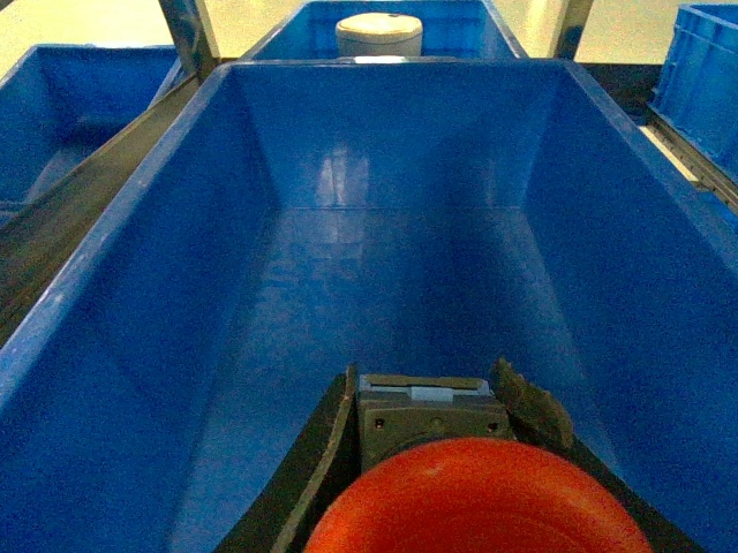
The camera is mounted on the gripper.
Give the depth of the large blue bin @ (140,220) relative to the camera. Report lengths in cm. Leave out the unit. 28.4
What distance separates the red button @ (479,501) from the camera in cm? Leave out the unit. 5.9
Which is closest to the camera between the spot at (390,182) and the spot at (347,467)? spot at (347,467)
